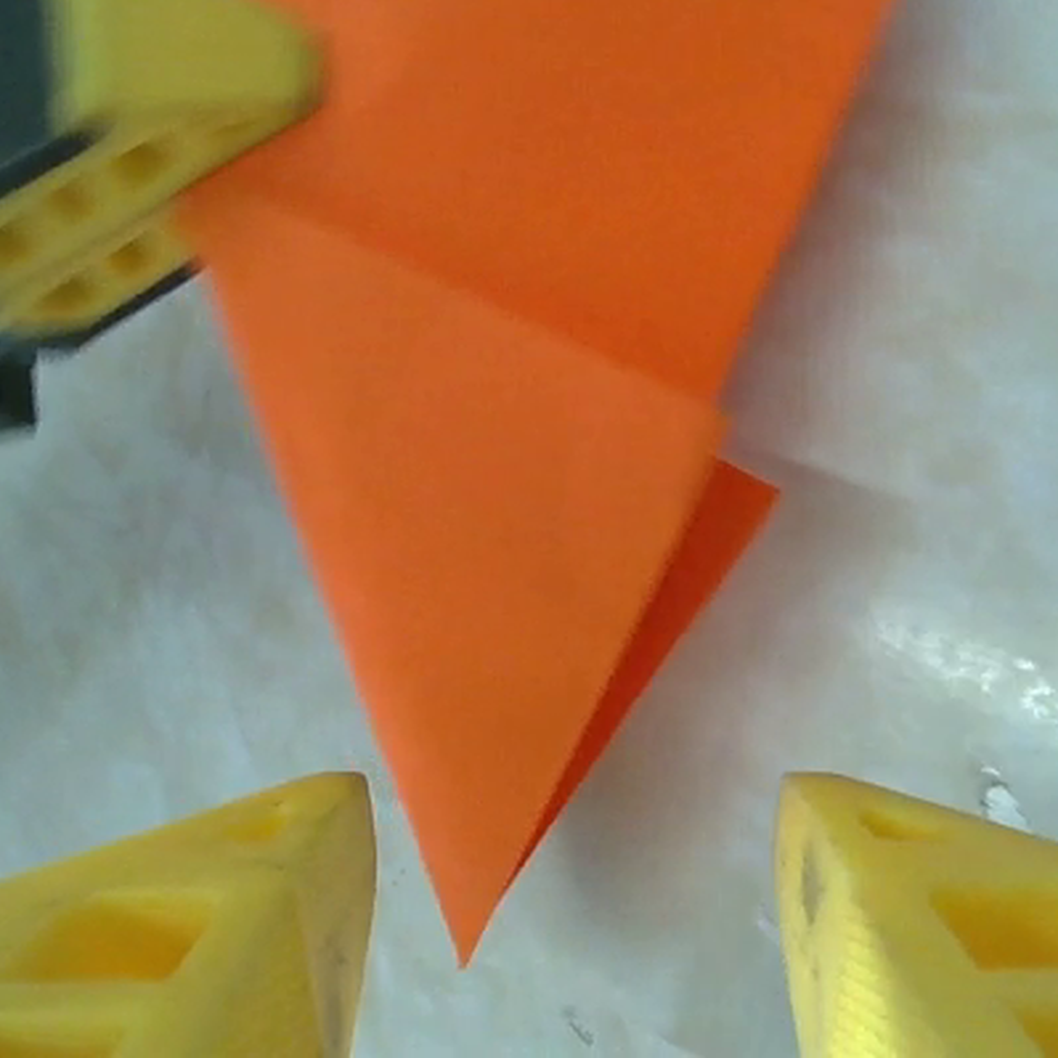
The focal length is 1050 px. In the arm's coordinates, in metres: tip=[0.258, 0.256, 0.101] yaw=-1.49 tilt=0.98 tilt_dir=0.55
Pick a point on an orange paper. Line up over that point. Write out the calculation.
Orange paper: at (600, 3)
Spot straight below the gripper: (900, 832)
Error right in the picture ≈ -0.013 m
Error up in the picture ≈ 0.125 m
Picture right, in the arm's axes = (cos(yaw), sin(yaw)) = (cos(-1.49), sin(-1.49)) = (0.081, -0.997)
Picture up, in the arm's axes = (-sin(yaw), cos(yaw)) = (0.997, 0.081)
Move = error right * picture right + error up * picture up = -0.013 * (0.081, -0.997) + 0.125 * (0.997, 0.081) = (0.124, 0.023) m
Goal = tip + move = (0.258, 0.256) + (0.124, 0.023) = (0.382, 0.279) m
Distance to move = sqrt(0.124^2 + 0.023^2) = 0.126 m
Lined up to begin with (within 0.02 m)? 0.126 >= 0.02, so no
